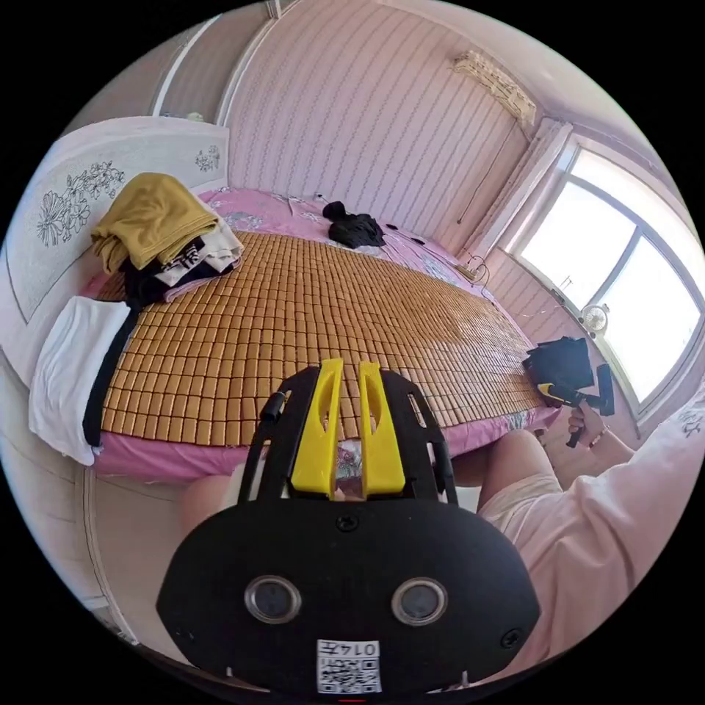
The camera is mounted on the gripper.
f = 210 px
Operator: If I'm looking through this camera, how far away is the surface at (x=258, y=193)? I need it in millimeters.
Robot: 1272 millimeters.
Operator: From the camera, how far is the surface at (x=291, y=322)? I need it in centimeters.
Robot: 46.6 centimeters.
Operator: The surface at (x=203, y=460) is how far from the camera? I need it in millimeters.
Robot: 238 millimeters.
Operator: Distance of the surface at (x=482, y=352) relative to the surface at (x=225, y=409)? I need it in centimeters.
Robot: 85.9 centimeters.
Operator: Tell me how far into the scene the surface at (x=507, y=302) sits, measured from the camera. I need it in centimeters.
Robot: 193.6 centimeters.
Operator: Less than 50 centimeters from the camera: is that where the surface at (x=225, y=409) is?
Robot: Yes.
